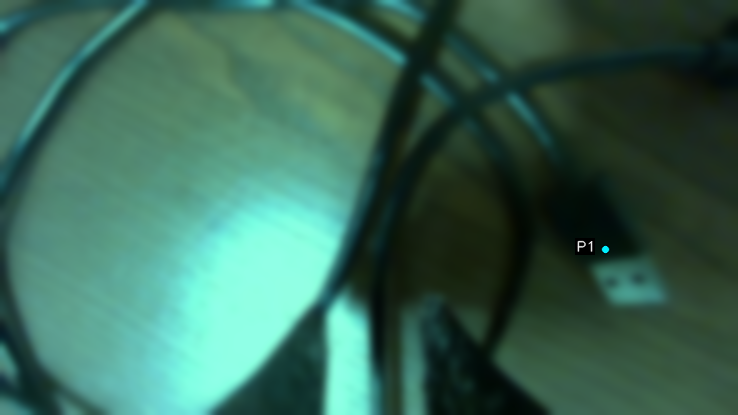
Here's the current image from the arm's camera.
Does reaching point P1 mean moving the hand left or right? Looks like right.
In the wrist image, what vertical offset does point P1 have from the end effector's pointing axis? Offset is 0.8 inches up.
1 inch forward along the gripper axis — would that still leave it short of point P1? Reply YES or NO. NO.
